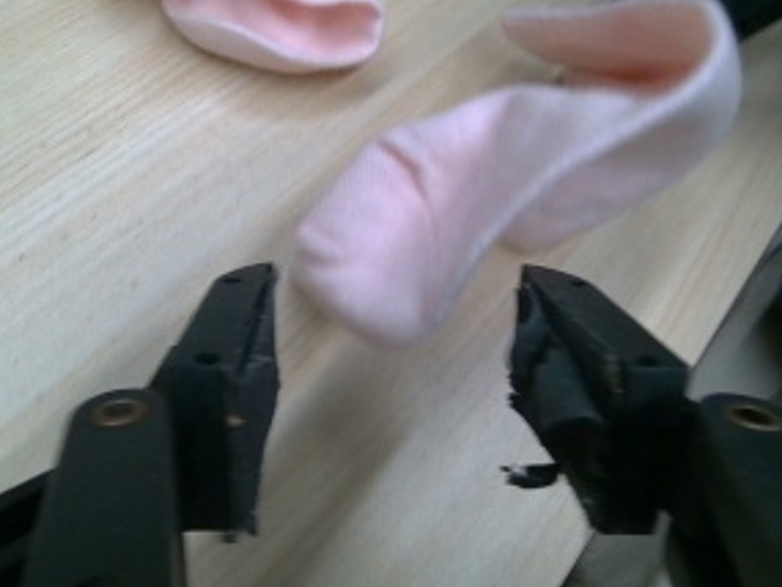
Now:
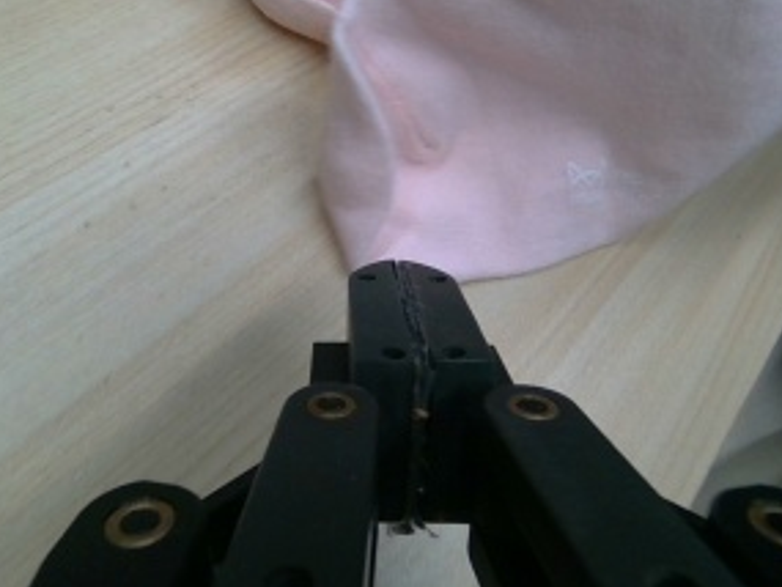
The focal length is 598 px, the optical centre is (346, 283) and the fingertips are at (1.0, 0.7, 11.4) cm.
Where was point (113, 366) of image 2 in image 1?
[46, 386]
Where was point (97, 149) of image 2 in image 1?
[31, 184]
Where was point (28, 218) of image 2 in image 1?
out of view
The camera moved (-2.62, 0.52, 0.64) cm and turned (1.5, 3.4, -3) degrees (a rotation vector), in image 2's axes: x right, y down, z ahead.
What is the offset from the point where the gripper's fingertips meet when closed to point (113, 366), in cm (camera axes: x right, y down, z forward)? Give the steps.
In image 1: (46, 386)
Lens distortion: small
With the camera's turn undone = (46, 386) rotated by (-1.5, -3.4, 3) degrees = (-7, 388)
Disparity in x = -7 − 113 = -120 px
Pixels from centre = -7 − 346 = -353 px
Depth = (focal length × move right − pixels from centre × move ahead) / disparity = (598 × (-2.62) − (-353) × 0.64) / (-120) = (-1566.76 − (-225.92)) / (-120) = -1340.84 / (-120) = 11.2 cm
Right of the camera = (x − centre x) × depth / focal length = (113 − 346) × 11.2 / 598 = -4.4 cm
Down from the camera = (y − centre y) × depth / focal length = (366 − 283) × 11.2 / 598 = 1.6 cm
Offset = (right, down, depth) − fingertips = (-4.4, 1.6, 11.2) − (1.0, 0.7, 11.4) = (-5.4, 0.9, -0.2) cm
Is that point where the fingertips would close? no
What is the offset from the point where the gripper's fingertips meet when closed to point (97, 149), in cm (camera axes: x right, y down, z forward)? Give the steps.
In image 1: (31, 184)
Lens distortion: small
With the camera's turn undone = (31, 184) rotated by (-1.5, -3.4, 3) degrees = (-9, 179)
Disparity in x = -9 − 97 = -106 px
Pixels from centre = -9 − 346 = -355 px
Depth = (focal length × move right − pixels from centre × move ahead) / disparity = (598 × (-2.62) − (-355) × 0.64) / (-106) = (-1566.76 − (-227.2)) / (-106) = -1339.56 / (-106) = 12.6 cm
Right of the camera = (x − centre x) × depth / focal length = (97 − 346) × 12.6 / 598 = -5.2 cm
Down from the camera = (y − centre y) × depth / focal length = (149 − 283) × 12.6 / 598 = -2.8 cm
Offset = (right, down, depth) − fingertips = (-5.2, -2.8, 12.6) − (1.0, 0.7, 11.4) = (-6.2, -3.5, 1.2) cm
Is that point where the fingertips would close? no
